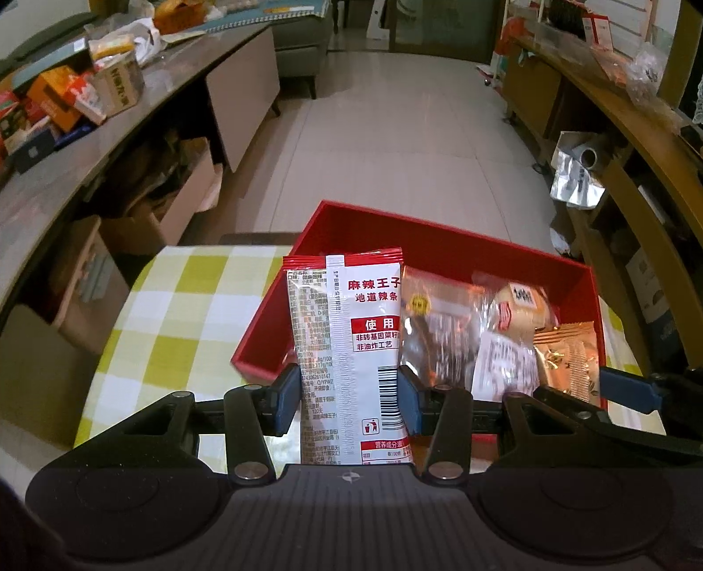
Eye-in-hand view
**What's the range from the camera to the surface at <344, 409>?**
approximately 13.8 centimetres

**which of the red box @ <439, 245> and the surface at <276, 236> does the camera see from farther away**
the surface at <276, 236>

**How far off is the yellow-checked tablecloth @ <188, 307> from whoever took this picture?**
approximately 31.6 centimetres

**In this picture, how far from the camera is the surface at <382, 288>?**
approximately 15.0 centimetres

